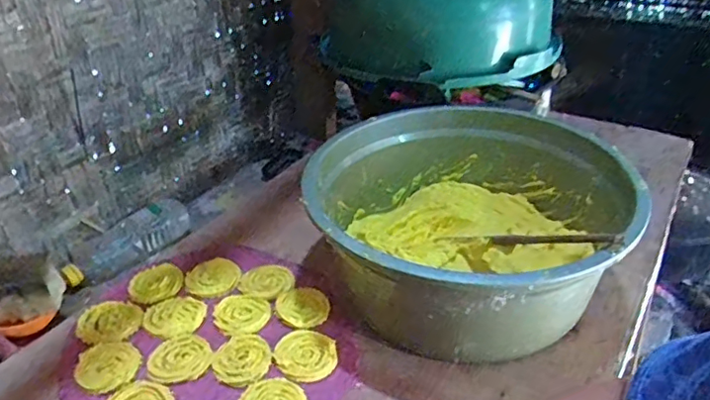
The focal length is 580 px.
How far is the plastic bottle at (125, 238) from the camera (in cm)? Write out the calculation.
Opposite edges: (65, 279), (186, 208)
Real span ≈ 24.3 cm
Span in the image = √((186 - 65)² + (279 - 208)²) = 140 px
Distance = focal length · real span / span in the image = 580 · 24.3 / 140 = 100.7 cm
